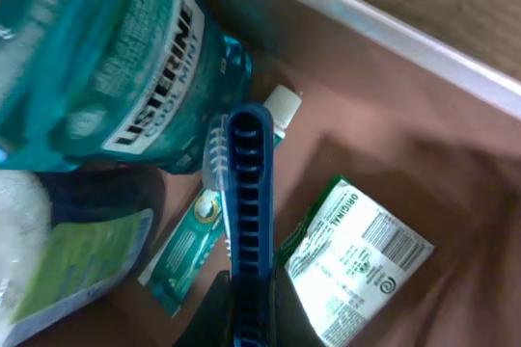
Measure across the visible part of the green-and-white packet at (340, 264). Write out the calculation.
True size ≈ 4.6 cm
Opposite edges: (304, 235), (386, 301)
Size in the image = √((386 - 304)² + (301 - 235)²) = 105 px
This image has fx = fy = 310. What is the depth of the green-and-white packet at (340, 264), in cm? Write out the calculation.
Depth = focal length × true size / size in the image = 310 × 4.6 / 105 = 13.6 cm
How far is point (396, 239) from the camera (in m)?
0.139
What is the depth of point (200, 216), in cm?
17.8
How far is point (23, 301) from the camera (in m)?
0.111
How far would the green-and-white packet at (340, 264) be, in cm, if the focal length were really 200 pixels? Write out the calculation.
Depth = focal length × true size / size in the image = 200 × 4.6 / 105 = 8.8 cm
